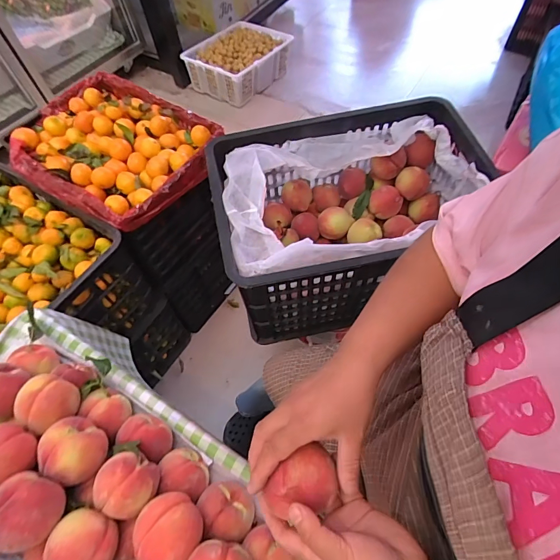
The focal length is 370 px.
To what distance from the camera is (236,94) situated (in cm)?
167.0

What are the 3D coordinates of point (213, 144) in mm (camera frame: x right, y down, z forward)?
(-122, -251, 696)

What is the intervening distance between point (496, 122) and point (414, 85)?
676 millimetres

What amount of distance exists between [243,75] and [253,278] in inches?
53.59

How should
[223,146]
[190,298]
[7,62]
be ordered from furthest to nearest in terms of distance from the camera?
[7,62] > [190,298] > [223,146]

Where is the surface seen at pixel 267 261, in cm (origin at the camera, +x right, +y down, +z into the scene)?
(-1.9, -2.9, 57.4)

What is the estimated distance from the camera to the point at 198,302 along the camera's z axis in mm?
1089

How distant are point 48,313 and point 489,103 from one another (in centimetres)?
176.6

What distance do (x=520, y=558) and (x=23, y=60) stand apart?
1828 millimetres

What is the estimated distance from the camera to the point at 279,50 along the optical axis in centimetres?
173.2

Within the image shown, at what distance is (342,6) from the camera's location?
7.797ft

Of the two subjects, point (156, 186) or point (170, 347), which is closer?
point (156, 186)

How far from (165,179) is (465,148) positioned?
1.952ft

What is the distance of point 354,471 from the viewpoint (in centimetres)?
31.8

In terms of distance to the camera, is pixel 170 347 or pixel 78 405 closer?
pixel 78 405

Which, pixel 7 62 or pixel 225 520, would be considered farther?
pixel 7 62

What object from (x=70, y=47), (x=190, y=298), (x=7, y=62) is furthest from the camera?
(x=70, y=47)

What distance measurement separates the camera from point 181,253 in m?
0.936

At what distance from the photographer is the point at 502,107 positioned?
1521mm

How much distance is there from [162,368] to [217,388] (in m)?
0.168

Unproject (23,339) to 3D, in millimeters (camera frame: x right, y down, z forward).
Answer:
(-408, 95, 596)

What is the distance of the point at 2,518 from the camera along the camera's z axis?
1.190 ft

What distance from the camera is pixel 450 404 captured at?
0.270 m
